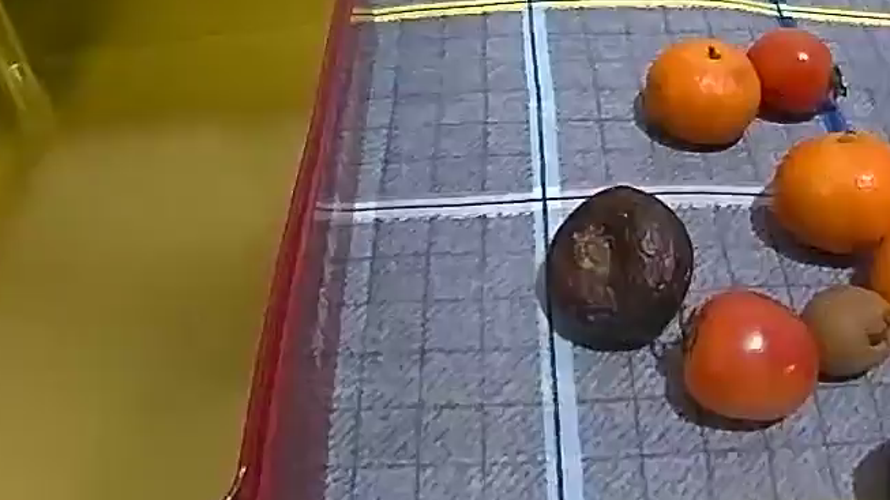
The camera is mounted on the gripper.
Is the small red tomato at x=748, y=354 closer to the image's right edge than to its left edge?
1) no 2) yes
2) yes
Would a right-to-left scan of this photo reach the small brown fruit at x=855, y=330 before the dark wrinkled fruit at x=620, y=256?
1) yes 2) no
1) yes
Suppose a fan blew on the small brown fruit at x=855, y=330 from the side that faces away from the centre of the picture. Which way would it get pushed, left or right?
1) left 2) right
1) left
